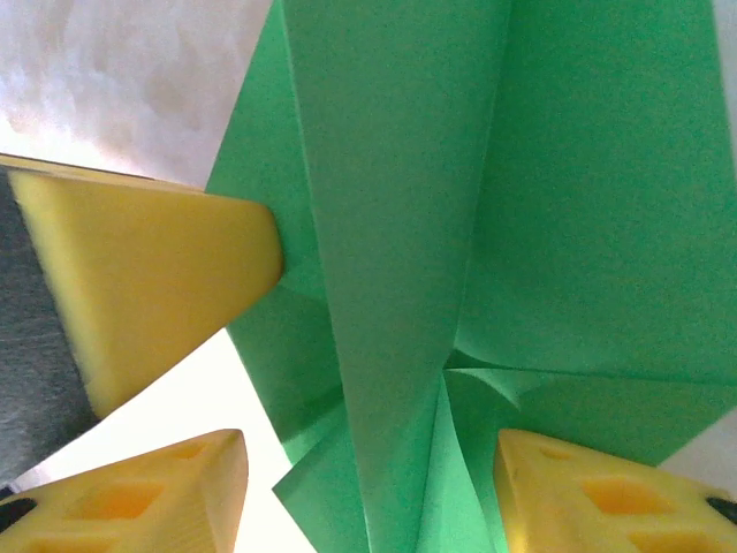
### If I'm looking through this camera, how far away is point <553, 35>? I need it in inches. Use a full sentence.
The distance from the camera to point <553, 35> comes out to 3.1 in.

### Point <471, 242> — depth? I need it in inches. Tell me briefly.
In camera coordinates, point <471, 242> has a depth of 3.8 in.

### Give me the range from the camera to point <603, 184>. I need it in inches. Use a full sentence.
The distance from the camera to point <603, 184> comes out to 3.2 in.

### Depth reading at point <325, 232>? I need it in inches. Tell me briefly.
Point <325, 232> sits 2.8 in from the camera.

### Camera distance of point <502, 413>? I need it in inches. Tell me briefly.
Looking through the camera, point <502, 413> is about 3.7 in away.

### how far point <553, 35> from point <603, 184>
I need it in inches. Tell me briefly.
From point <553, 35> to point <603, 184> it is 1.1 in.

